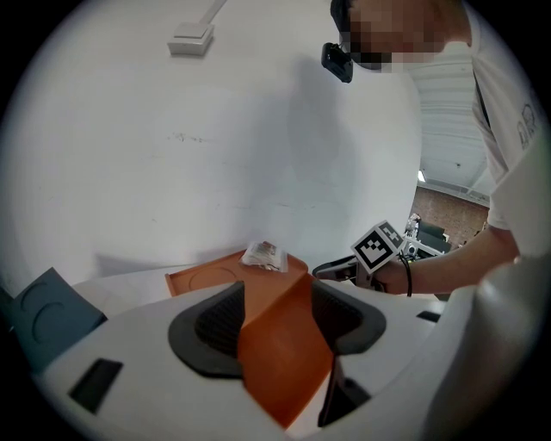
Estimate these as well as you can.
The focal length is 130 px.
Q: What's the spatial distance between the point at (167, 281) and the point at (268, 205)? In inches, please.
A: 11.1 inches
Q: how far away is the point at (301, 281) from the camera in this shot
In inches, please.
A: 10.7 inches
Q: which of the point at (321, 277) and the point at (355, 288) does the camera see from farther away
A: The point at (321, 277)
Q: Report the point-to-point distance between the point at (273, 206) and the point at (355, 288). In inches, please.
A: 11.8 inches
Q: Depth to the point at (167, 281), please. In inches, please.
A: 6.2 inches
